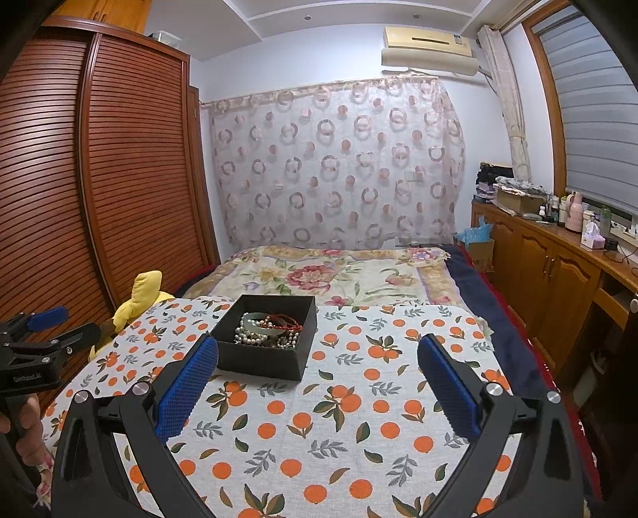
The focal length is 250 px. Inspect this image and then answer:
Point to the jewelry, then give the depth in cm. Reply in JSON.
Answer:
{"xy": [267, 329], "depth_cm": 35.2}

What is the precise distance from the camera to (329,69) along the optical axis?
1.667 metres

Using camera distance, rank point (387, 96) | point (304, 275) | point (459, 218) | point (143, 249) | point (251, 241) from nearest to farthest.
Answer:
point (143, 249) → point (304, 275) → point (387, 96) → point (459, 218) → point (251, 241)

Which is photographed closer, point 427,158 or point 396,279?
point 396,279

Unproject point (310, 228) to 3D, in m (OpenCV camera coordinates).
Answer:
(-0.068, -0.369, 2.258)

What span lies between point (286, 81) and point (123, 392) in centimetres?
243.3

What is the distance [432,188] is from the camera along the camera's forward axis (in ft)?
6.261

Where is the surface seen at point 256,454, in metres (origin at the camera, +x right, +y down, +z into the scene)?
(-0.064, 0.194, 0.197)

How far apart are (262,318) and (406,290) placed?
2.614 ft

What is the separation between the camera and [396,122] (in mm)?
1764

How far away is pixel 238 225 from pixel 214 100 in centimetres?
137.0

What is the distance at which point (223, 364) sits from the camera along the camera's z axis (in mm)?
310

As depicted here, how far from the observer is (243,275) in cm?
126.2

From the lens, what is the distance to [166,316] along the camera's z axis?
1.512 ft

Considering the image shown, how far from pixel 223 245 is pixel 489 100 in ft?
10.072

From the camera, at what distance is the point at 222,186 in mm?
2215

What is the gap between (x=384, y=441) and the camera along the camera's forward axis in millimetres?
202

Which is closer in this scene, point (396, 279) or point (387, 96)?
point (396, 279)
